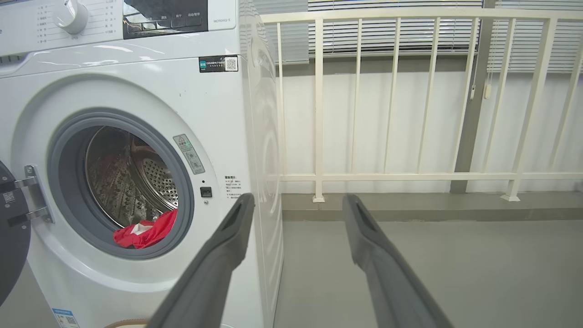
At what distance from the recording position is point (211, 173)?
42.3 cm

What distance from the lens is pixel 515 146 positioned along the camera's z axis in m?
1.144

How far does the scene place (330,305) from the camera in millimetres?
673

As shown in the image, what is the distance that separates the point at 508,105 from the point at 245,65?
1.399 meters

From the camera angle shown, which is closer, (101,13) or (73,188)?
(101,13)

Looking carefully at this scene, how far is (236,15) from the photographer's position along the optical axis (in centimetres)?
34.5

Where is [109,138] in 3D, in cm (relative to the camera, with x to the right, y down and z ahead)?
(-52.8, -7.1, 63.9)

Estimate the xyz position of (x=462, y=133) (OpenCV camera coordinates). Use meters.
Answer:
(0.939, -0.156, 1.196)

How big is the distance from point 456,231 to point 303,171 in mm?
778

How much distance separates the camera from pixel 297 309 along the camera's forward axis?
66.4 cm

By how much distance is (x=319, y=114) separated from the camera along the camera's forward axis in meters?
1.084

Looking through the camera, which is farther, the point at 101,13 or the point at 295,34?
the point at 295,34

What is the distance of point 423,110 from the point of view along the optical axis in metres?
1.188

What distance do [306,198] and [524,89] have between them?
1.243 meters

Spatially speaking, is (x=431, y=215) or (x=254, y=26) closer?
(x=254, y=26)

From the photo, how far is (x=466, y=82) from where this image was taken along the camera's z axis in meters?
1.076

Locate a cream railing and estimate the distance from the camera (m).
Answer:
(410, 90), 1.170 m

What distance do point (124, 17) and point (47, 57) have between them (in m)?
0.175
